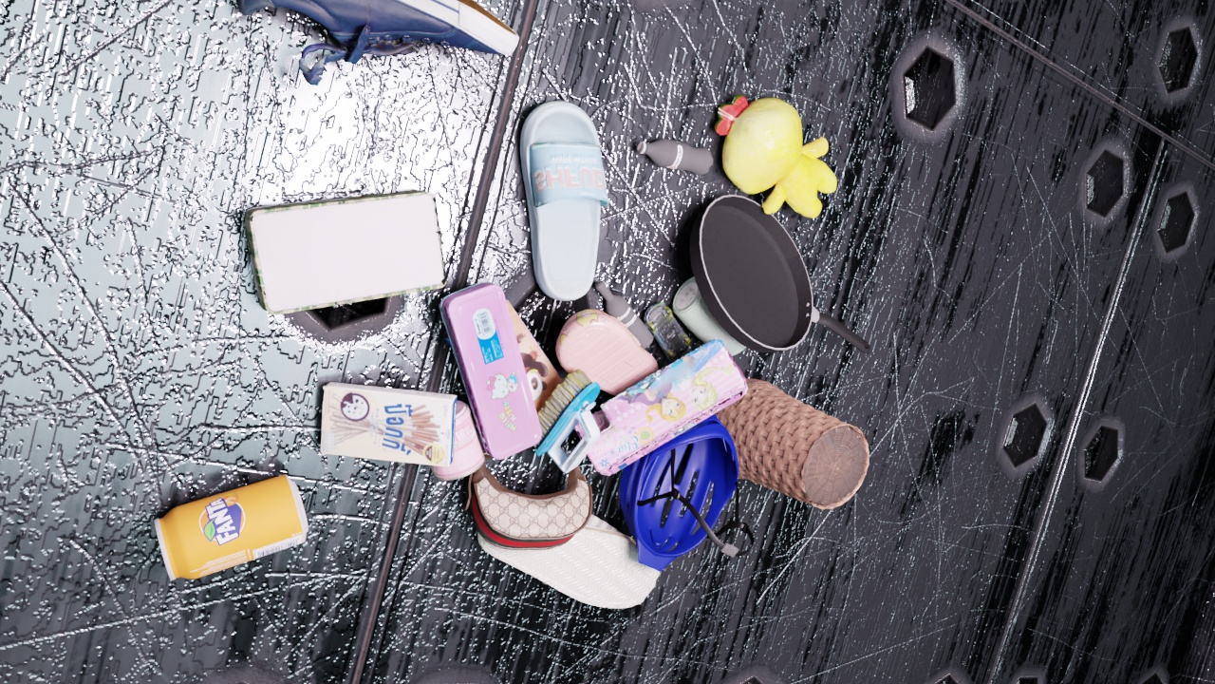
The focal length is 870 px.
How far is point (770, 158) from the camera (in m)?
1.153
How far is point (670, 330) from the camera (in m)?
1.188
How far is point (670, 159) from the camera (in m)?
1.128
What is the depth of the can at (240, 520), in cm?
94.4
